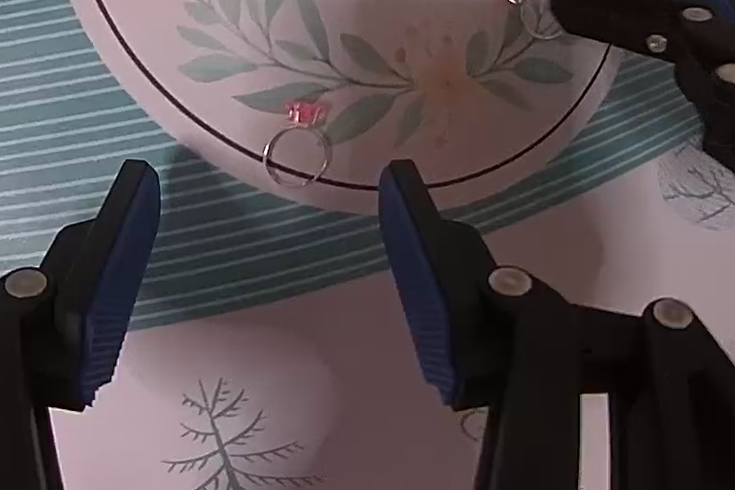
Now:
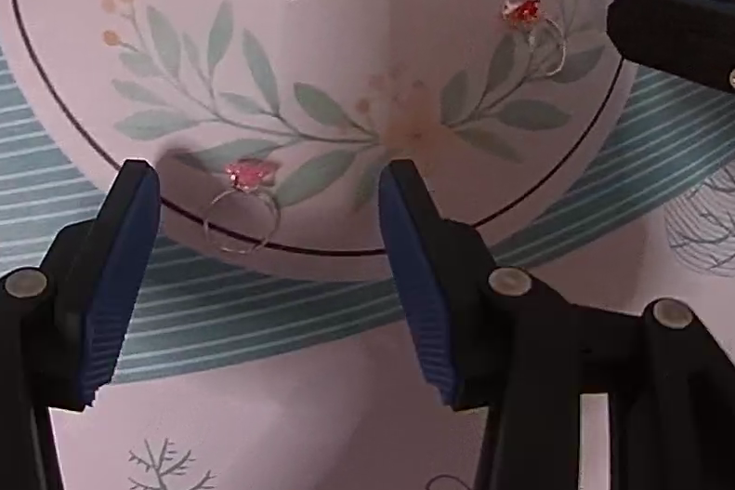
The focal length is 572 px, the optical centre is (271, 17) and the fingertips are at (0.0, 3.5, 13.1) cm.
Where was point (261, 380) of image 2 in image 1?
[314, 313]
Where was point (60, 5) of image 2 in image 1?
out of view
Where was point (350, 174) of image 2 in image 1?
[391, 115]
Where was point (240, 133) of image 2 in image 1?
[294, 77]
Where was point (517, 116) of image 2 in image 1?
[529, 71]
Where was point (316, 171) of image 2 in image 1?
[361, 112]
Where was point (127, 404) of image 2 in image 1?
[182, 344]
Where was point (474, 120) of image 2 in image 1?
[493, 72]
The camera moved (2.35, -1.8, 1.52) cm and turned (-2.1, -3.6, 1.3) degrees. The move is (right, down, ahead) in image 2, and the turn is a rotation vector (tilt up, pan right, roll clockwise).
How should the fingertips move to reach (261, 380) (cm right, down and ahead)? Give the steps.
Match in image 1: (314, 313)
Lens distortion: significant, but it mostly cancels in the depth
With the camera's turn undone = (314, 313) rotated by (2.1, 3.6, -1.3) degrees = (356, 287)
Parallax in x = 356 - 261 = 95 px
Pixels from centre = 356 - 271 = 85 px
Depth = (focal length × move right - pixels from centre × move ahead) / parallax = (572 × 2.35 - 85 × 1.52) / 95 = (1344.2 - 129.2) / 95 = 1215 / 95 = 12.8 cm
Right of the camera ≈ -0.2 cm
Down from the camera ≈ 9.6 cm
From the fingertips = (right, down, depth) - fingertips = (-0.2, 9.6, 12.8) - (0.0, 3.5, 13.1) = (-0.2, 6.1, -0.3) cm
Between the fingers? no
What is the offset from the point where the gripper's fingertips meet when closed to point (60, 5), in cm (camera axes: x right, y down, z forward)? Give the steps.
Match in image 1: out of view, so can't triangulate
Estimated depth ≈ 13.9 cm
Right of the camera ≈ -5.4 cm
Down from the camera ≈ -0.3 cm
From the fingertips = (right, down, depth) - fingertips = (-5.4, -0.3, 13.9) - (0.0, 3.5, 13.1) = (-5.4, -3.8, 0.8) cm
Between the fingers? no
